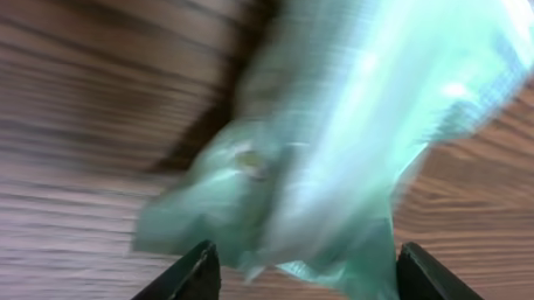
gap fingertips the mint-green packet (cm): 3.4
